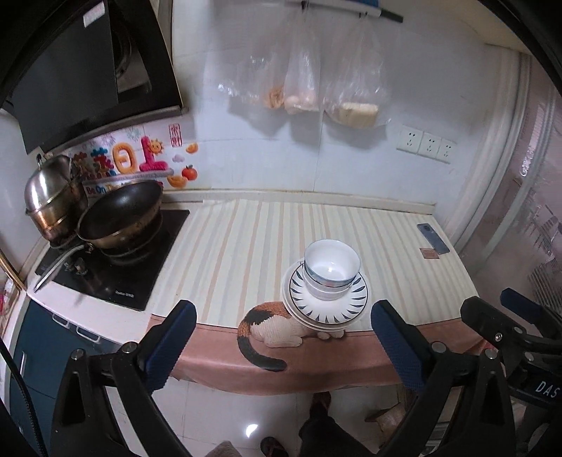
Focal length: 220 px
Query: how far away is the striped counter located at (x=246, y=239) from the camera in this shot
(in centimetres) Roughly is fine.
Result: 63 cm
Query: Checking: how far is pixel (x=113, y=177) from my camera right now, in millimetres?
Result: 672 mm
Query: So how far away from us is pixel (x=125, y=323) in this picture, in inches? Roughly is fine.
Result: 16 in
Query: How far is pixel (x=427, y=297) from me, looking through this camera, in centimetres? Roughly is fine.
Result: 49 cm
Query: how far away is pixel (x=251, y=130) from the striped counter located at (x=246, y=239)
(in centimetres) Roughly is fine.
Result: 34 cm
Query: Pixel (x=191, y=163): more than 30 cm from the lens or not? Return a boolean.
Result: true
